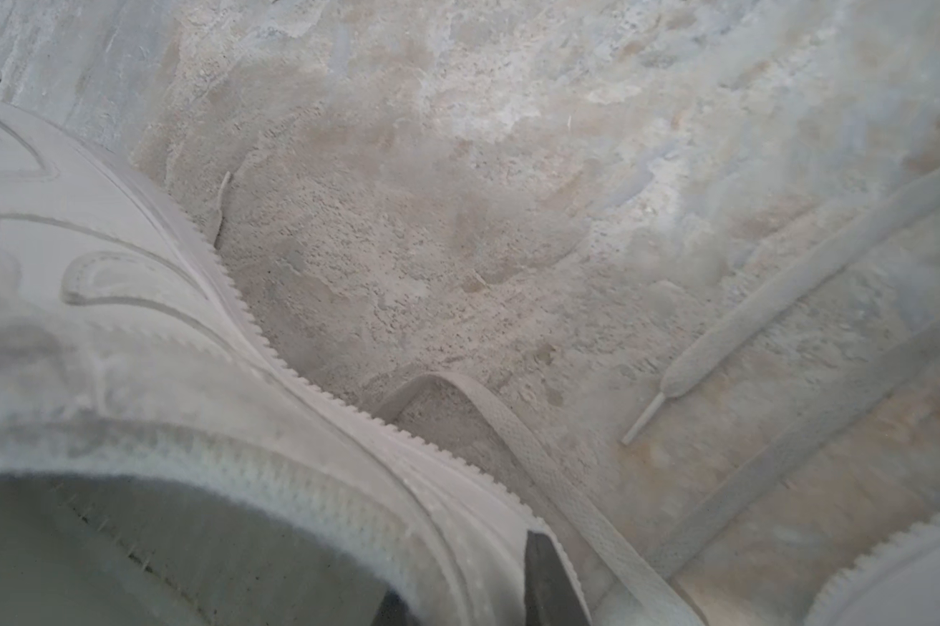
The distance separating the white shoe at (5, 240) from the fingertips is 4.3 inches.
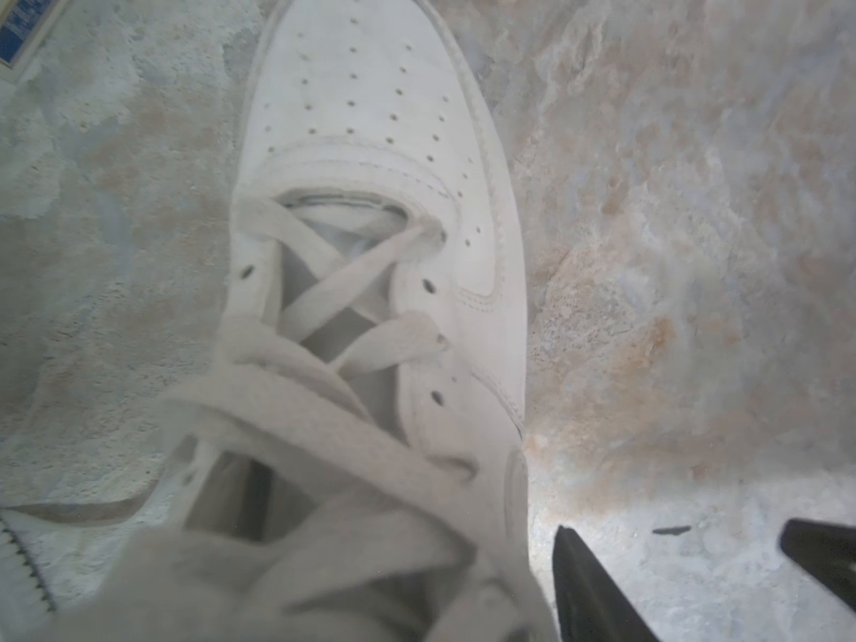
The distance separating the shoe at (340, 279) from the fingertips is 2.9 inches.
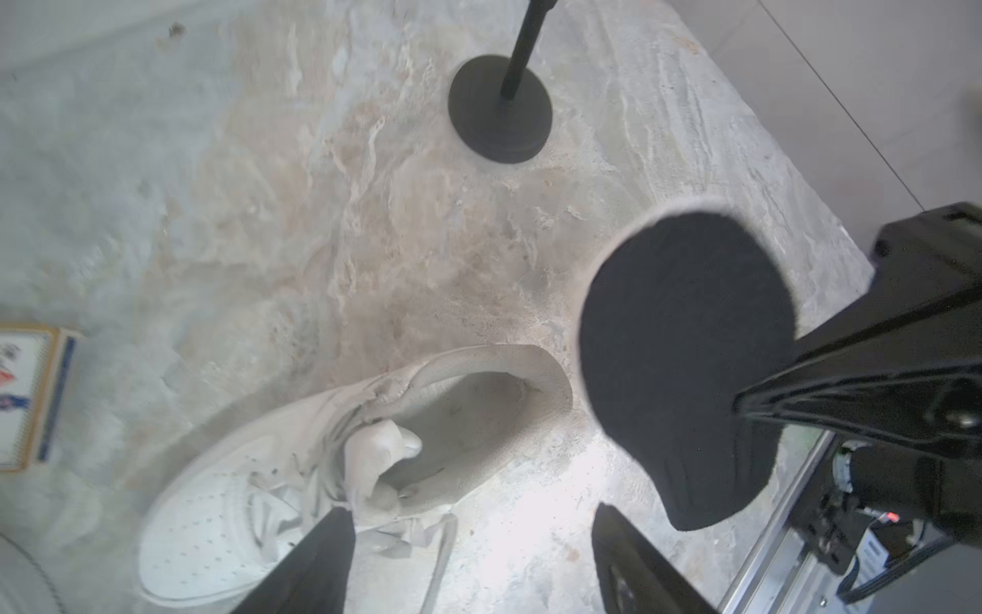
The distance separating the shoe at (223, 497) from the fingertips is 7.0 inches.
